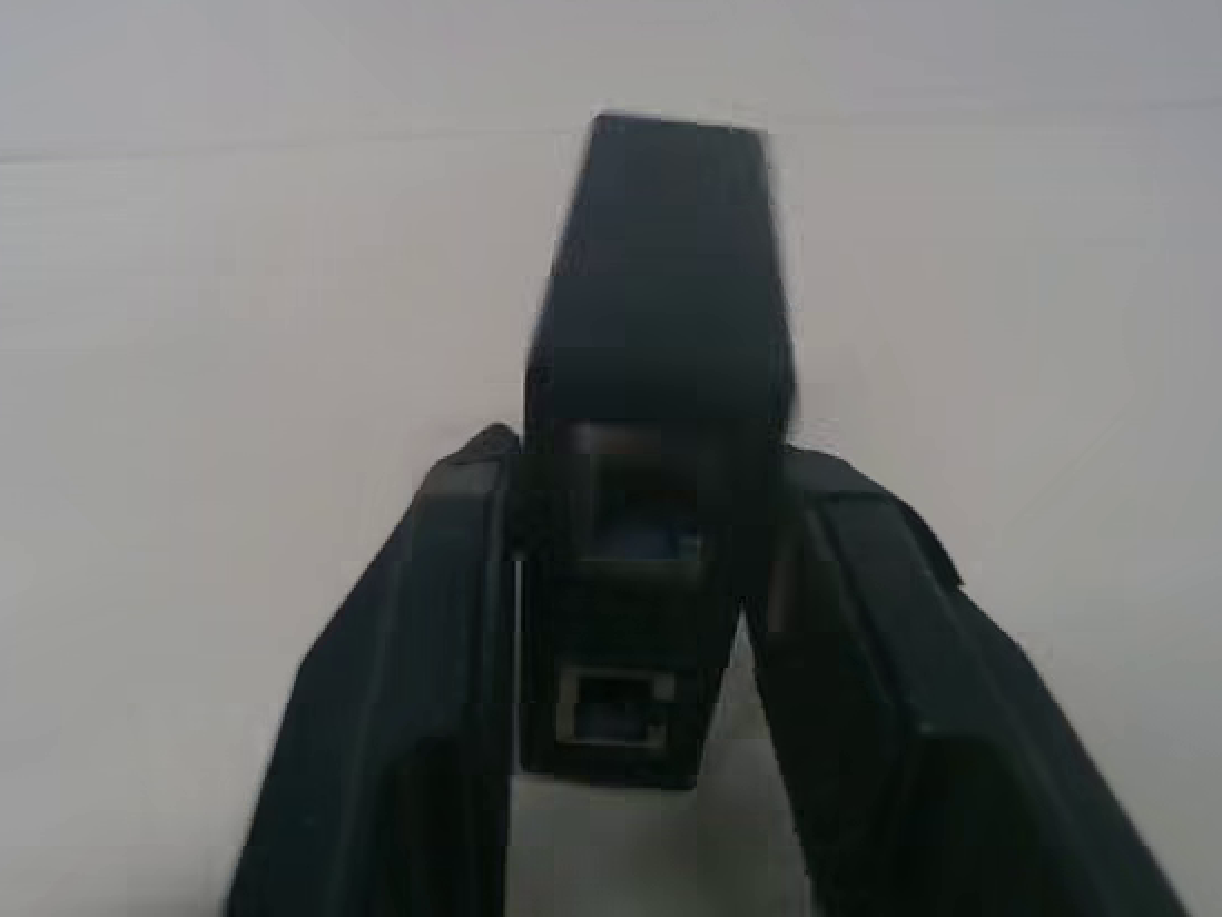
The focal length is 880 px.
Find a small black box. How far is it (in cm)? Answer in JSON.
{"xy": [659, 359], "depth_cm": 7.6}
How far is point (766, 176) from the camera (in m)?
0.108
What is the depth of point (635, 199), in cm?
10.1
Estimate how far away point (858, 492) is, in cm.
7.8
